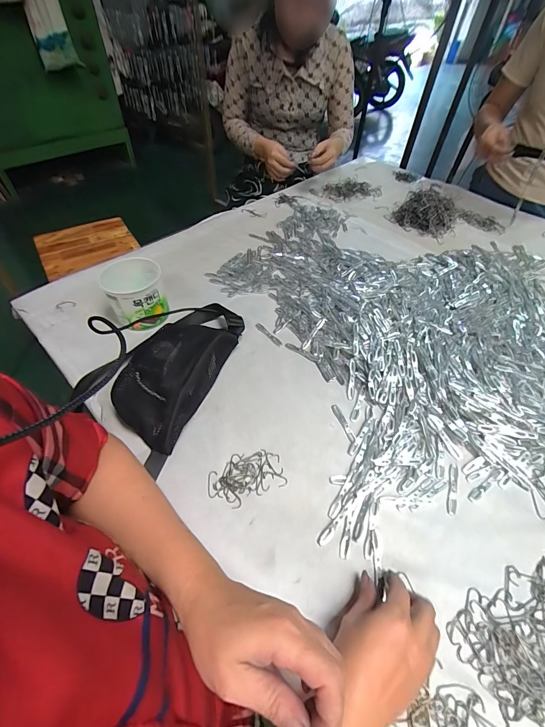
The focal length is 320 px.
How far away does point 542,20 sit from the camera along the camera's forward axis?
83.0 centimetres

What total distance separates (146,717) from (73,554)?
123 mm

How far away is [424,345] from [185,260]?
537 millimetres

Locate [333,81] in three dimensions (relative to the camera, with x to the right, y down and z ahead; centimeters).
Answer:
(18.6, -86.5, 98.1)

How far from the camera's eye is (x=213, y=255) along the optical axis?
0.74m

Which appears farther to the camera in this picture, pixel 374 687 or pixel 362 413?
pixel 362 413

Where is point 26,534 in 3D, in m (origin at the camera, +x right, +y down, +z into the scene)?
(-0.130, 0.091, 0.170)

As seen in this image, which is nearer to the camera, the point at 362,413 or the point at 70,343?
the point at 362,413

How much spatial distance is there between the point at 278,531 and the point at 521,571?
280 mm

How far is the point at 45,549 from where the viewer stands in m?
0.17

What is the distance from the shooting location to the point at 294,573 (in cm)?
36.0

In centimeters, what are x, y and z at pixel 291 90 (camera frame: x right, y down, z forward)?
(5.8, -82.1, 96.4)

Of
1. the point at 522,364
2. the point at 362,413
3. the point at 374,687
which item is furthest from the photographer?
the point at 522,364

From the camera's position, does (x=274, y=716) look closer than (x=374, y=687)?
Yes

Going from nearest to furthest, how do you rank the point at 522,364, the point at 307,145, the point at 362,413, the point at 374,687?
the point at 374,687 → the point at 362,413 → the point at 522,364 → the point at 307,145

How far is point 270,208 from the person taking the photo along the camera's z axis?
0.91 m

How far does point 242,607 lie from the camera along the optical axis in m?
0.22

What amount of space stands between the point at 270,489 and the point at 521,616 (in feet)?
0.97

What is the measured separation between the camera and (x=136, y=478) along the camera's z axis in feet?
1.05

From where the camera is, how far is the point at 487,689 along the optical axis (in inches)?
11.87

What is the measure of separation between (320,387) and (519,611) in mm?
338

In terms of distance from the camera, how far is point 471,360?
0.53m

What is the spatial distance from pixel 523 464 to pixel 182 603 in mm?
462
